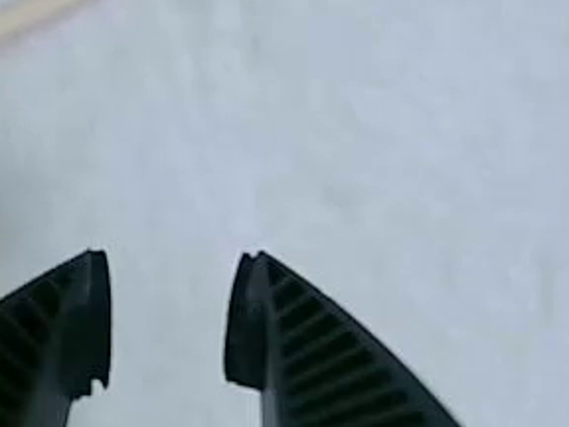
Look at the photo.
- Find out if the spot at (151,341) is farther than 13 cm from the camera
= yes
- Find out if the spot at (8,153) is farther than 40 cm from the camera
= no
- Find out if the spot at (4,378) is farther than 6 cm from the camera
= yes
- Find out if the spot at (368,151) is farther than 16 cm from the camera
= yes
